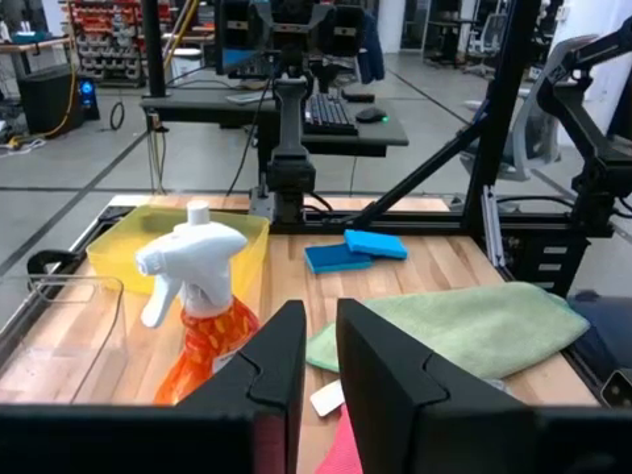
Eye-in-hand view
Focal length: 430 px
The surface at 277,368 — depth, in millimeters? 68 mm.
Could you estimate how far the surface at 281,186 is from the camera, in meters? 0.799 m.
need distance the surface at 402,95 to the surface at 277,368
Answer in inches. 237.0 in.
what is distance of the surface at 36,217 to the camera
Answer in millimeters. 2676 mm.
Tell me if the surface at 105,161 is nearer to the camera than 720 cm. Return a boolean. True
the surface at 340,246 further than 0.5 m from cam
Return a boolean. True
